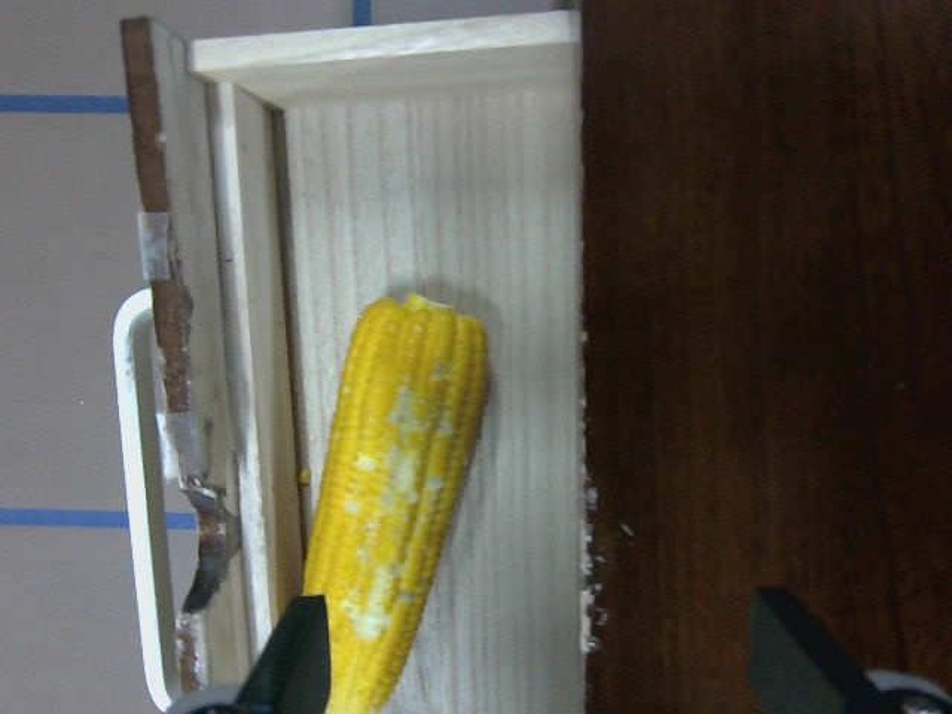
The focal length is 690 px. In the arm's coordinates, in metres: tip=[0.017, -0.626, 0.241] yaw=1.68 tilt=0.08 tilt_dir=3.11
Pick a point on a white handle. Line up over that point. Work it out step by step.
White handle: at (134, 320)
Going straight down, the gripper lands at: (509, 487)
Error right in the picture ≈ -0.135 m
Error up in the picture ≈ 0.071 m
Picture right, in the arm's axes = (cos(yaw), sin(yaw)) = (cos(1.68), sin(1.68)) = (-0.109, 0.994)
Picture up, in the arm's axes = (-sin(yaw), cos(yaw)) = (-0.994, -0.109)
Move = error right × picture right + error up × picture up = -0.135 × (-0.109, 0.994) + 0.071 × (-0.994, -0.109) = (-0.056, -0.142) m
Goal = tip + move = (0.017, -0.626) + (-0.056, -0.142) = (-0.039, -0.768) m
Length of the move = √((-0.056)² + (-0.142)²) = 0.153 m
Lined up already (within 0.02 m)? 0.153 ≥ 0.02, so no
